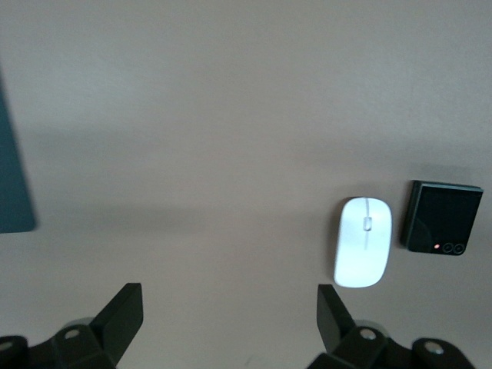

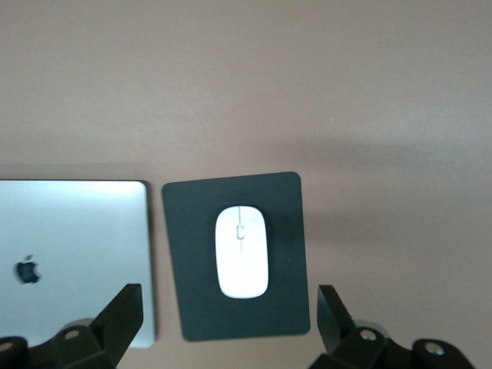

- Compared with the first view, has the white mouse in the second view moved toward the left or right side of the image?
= left
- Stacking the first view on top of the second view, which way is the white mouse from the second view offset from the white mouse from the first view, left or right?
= left
